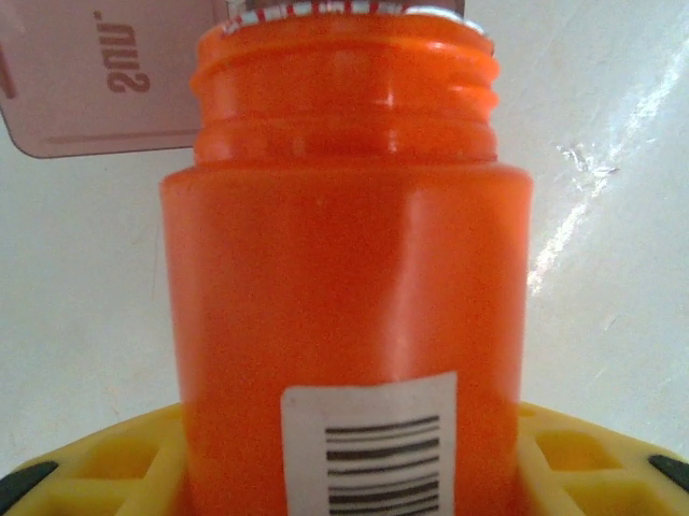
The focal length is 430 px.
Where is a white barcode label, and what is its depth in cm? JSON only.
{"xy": [369, 450], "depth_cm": 5.4}
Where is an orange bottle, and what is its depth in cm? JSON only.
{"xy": [348, 219], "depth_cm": 5.0}
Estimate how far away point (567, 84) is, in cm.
9.3
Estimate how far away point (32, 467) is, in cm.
6.2
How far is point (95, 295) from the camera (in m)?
0.132
